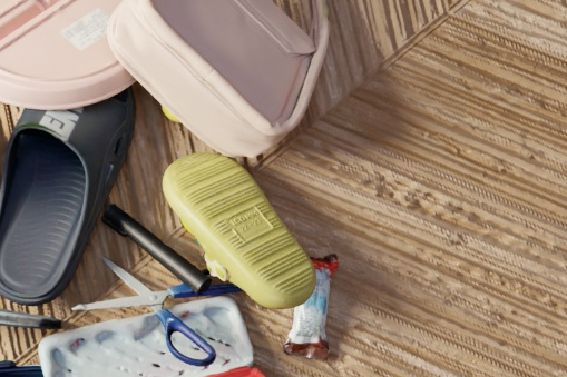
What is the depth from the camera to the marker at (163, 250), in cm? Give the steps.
Edge pixels: (104, 210), (208, 288)
Real size across the line of sight ≈ 12.6 cm
Size in pixels = √((208 − 104)² + (288 − 210)²) = 130 px
Focal length ≈ 1020 px
Depth = focal length × real size / size in pixels = 1020 × 12.6 / 130 = 98.9 cm
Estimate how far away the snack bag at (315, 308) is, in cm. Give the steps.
Edge pixels: (316, 257), (305, 357)
Real size across the line of sight ≈ 9.7 cm
Size in pixels = √((316 − 305)² + (357 − 257)²) = 101 px
Depth = focal length × real size / size in pixels = 1020 × 9.7 / 101 = 98.0 cm
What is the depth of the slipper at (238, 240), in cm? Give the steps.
Edge pixels: (184, 156), (291, 307)
Real size across the line of sight ≈ 17.6 cm
Size in pixels = √((291 − 184)² + (307 − 156)²) = 185 px
Depth = focal length × real size / size in pixels = 1020 × 17.6 / 185 = 97.0 cm
